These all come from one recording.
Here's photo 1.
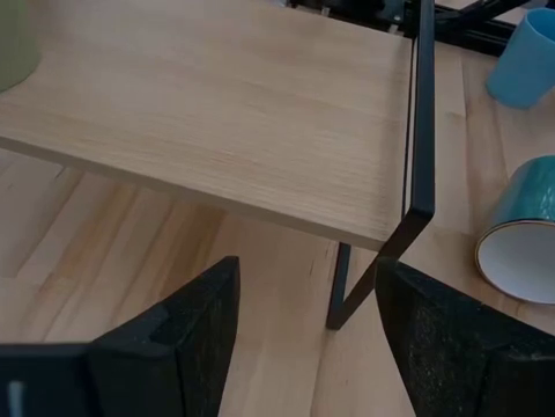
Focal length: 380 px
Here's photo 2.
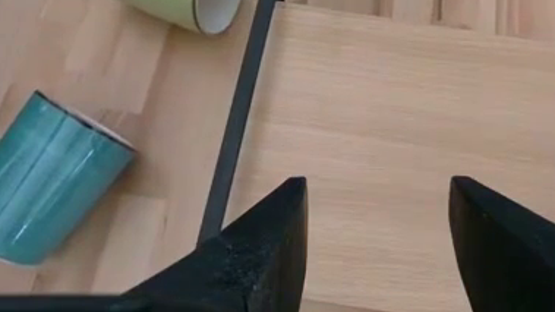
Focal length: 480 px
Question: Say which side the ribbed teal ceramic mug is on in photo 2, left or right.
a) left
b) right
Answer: a

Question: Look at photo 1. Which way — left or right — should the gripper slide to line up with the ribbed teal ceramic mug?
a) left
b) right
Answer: b

